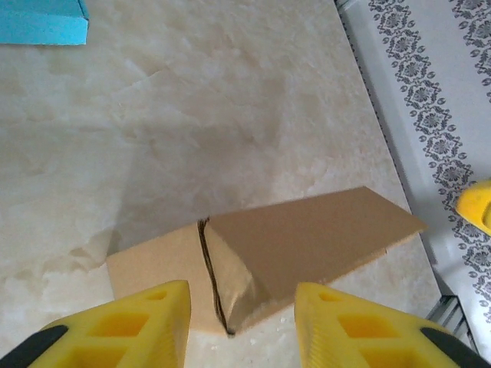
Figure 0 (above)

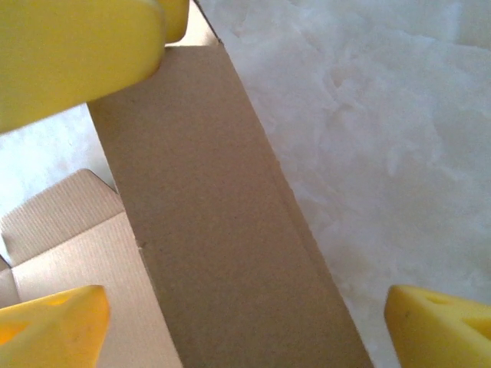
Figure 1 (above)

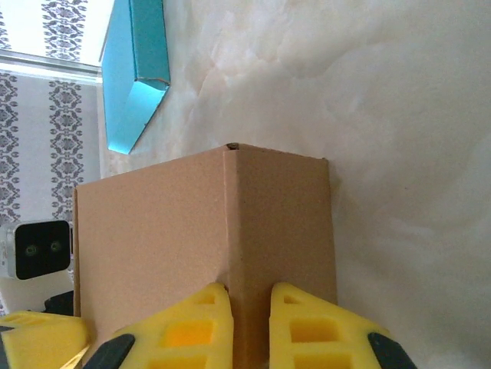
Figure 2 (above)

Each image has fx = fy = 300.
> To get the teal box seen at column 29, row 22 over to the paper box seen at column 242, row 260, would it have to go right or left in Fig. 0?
Right
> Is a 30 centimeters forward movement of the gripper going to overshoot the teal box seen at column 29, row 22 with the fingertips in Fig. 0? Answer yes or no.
Yes
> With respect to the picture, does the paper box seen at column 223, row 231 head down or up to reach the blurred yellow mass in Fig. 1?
Up
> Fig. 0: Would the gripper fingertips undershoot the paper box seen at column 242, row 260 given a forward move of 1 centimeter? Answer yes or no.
Yes
